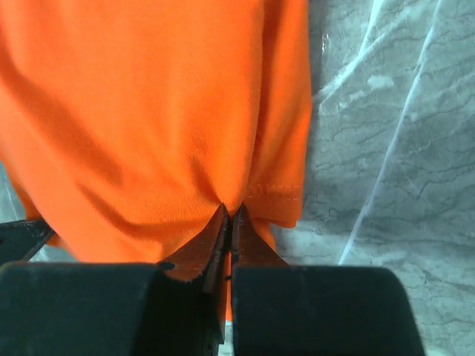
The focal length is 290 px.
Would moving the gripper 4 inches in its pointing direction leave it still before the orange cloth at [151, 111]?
no
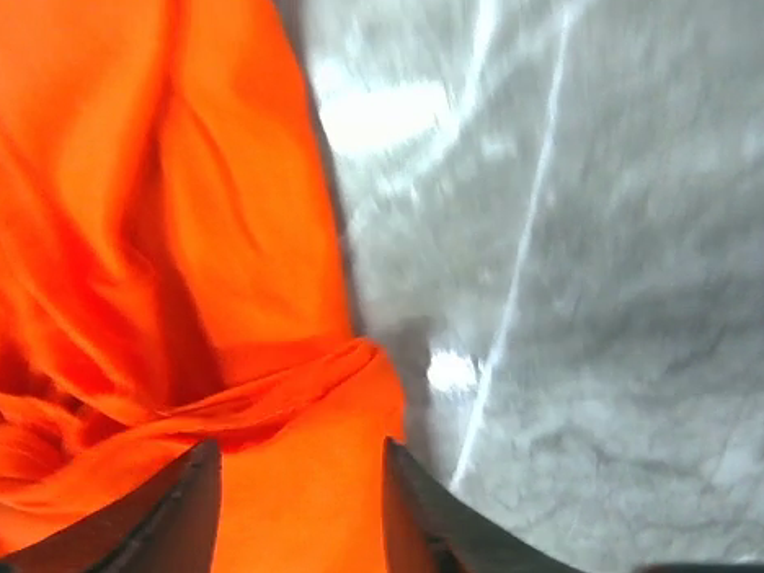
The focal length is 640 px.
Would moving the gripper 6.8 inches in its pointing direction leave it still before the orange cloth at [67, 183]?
no
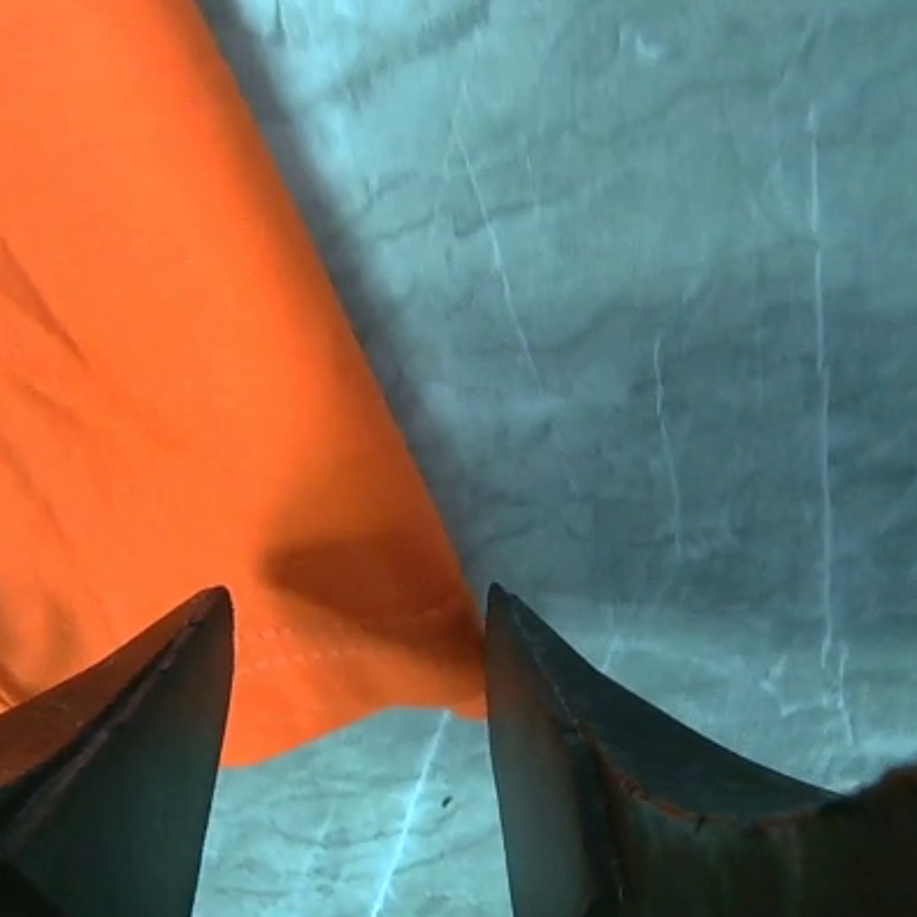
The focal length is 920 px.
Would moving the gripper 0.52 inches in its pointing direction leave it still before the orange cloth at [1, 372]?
yes
